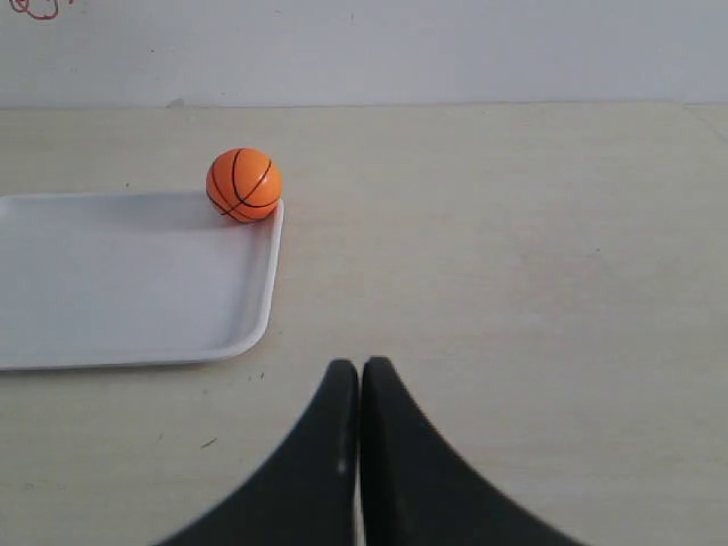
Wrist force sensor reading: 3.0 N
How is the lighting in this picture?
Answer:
The scene is evenly lit, with soft light and no harsh shadows.
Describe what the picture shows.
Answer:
A small toy basketball rests at the corner of a shallow pale tray on a light wooden surface, with dark gripper fingers in the foreground.
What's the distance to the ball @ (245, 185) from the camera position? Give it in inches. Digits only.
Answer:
17
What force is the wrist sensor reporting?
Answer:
3.0 N
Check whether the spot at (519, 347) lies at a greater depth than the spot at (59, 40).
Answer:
No.
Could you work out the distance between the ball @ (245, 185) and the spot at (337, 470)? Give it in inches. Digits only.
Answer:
14
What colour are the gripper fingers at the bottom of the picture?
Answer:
Black or very dark grey
